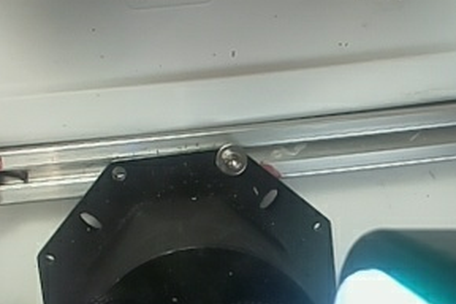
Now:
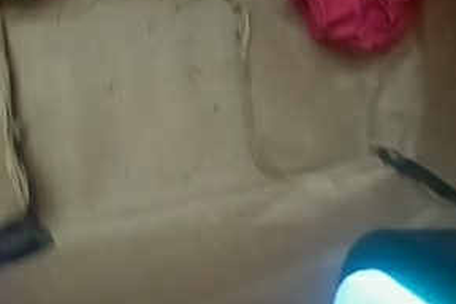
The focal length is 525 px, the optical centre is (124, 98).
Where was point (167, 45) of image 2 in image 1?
out of view
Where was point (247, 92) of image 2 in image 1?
out of view
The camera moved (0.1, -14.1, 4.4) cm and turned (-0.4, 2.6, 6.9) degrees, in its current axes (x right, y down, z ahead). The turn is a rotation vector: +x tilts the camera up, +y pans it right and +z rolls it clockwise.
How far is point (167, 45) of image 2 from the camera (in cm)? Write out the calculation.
Match in image 1: out of view, so can't triangulate
Depth ~ 24.4 cm
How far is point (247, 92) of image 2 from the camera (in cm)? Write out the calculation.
Match in image 1: out of view, so can't triangulate
Depth ~ 24.2 cm
